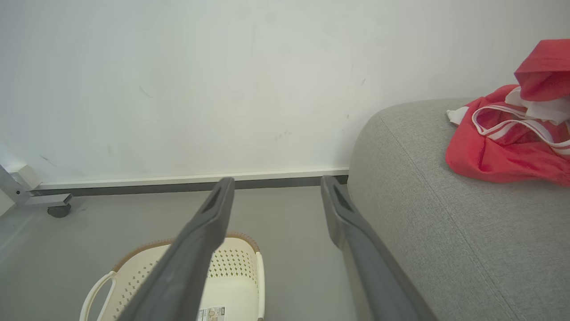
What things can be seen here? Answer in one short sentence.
I can see a cream basket, red and white fabric, grey upholstered furniture, a caster wheel, a pale wall and two gripper fingers.
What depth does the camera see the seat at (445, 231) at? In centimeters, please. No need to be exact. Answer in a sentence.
Measured from the camera, the seat at (445, 231) is 25 cm away.
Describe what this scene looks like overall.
A robot's gripper fingers reach into a plain indoor space with a pale wall and a grey floor. A cream basket sits on the floor below, and red fabric with white trim lies on a grey upholstered piece of furniture at the right.
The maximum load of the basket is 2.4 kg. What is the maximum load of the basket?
2.4 kg
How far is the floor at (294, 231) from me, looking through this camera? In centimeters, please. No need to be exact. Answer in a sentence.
The distance from the camera to the floor at (294, 231) comes out to 63 cm.
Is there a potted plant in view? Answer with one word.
No
